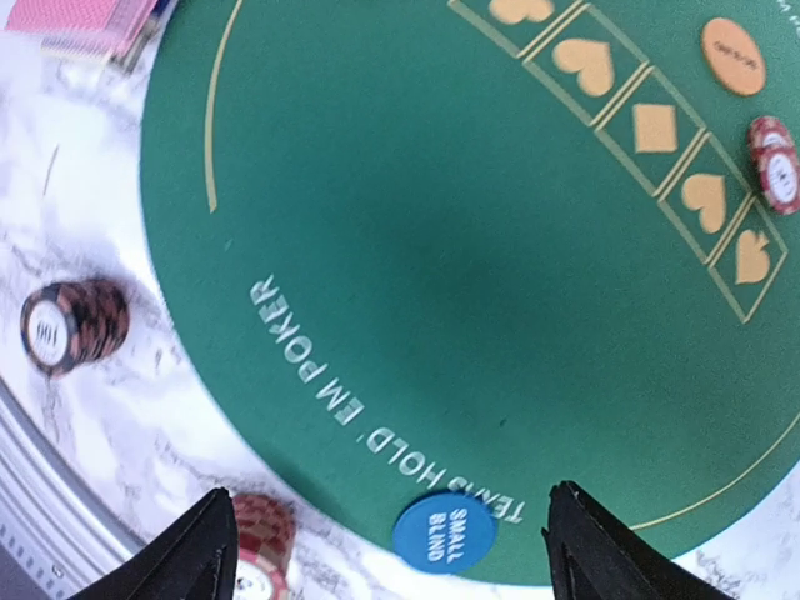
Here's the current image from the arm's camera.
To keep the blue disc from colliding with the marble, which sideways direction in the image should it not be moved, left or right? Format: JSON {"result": "left"}
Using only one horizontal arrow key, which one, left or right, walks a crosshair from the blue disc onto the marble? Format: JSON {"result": "left"}
